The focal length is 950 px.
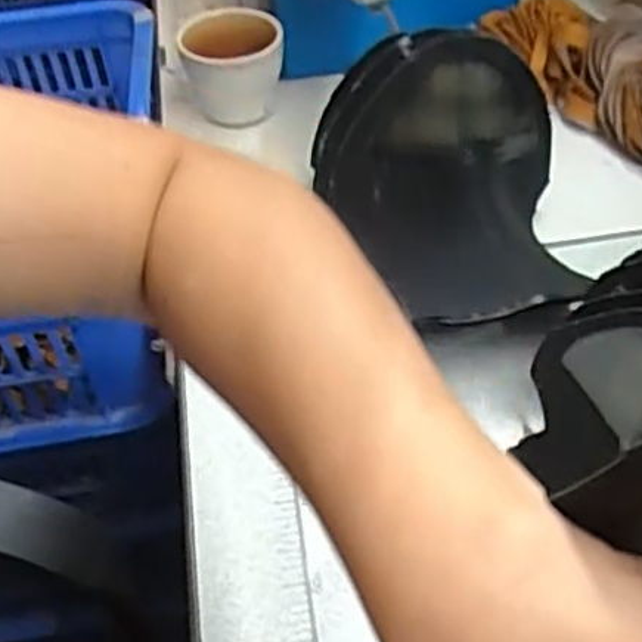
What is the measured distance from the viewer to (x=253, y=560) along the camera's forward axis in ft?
1.602

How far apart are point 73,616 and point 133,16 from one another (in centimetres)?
54.8

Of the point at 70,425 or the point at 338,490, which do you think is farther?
the point at 70,425

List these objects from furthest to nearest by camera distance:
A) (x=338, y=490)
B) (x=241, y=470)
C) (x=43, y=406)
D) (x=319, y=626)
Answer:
(x=43, y=406), (x=241, y=470), (x=319, y=626), (x=338, y=490)

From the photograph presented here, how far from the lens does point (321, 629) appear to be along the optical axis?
46.0cm

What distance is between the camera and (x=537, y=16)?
74.4 centimetres

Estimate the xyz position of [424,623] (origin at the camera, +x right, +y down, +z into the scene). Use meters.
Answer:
(0.023, 0.068, 0.210)

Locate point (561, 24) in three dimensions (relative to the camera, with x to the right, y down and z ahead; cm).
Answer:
(18.5, -22.9, 71.6)

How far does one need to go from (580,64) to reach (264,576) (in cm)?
47.8

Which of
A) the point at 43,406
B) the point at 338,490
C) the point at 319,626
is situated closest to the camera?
the point at 338,490

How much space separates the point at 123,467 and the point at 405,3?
0.449 m

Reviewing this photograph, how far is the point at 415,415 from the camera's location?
0.779 ft

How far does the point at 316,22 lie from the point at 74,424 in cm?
36.0

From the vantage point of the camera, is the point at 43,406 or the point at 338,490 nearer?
the point at 338,490

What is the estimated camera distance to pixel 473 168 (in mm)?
583

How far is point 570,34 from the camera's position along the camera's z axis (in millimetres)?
715

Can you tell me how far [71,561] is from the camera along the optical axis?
55.4 centimetres

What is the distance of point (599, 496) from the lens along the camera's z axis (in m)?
0.210

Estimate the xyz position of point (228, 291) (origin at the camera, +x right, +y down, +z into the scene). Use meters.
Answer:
(-0.029, -0.009, 0.299)

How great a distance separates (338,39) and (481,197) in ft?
0.787

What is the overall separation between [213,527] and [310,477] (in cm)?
26.1

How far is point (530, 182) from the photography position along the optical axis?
2.128 feet
